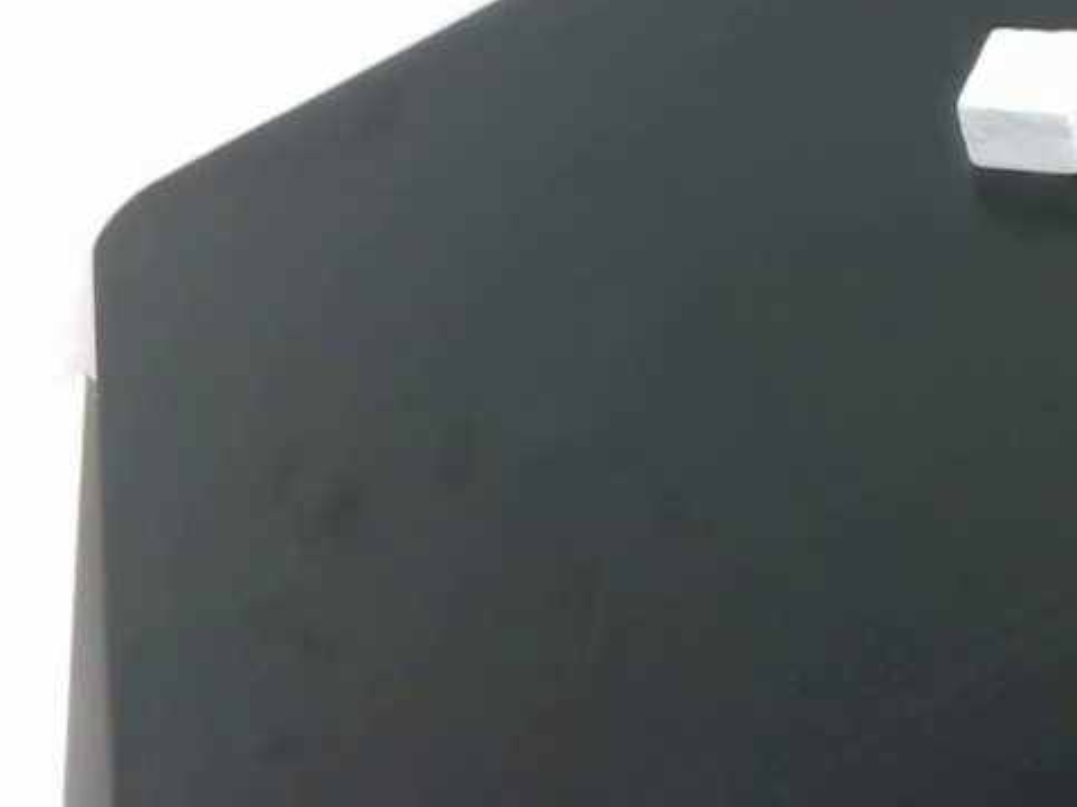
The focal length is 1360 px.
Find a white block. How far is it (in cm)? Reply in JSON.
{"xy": [1037, 100], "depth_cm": 39.4}
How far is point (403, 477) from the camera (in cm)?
40.9
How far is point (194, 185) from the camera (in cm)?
56.8
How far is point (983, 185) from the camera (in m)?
0.413
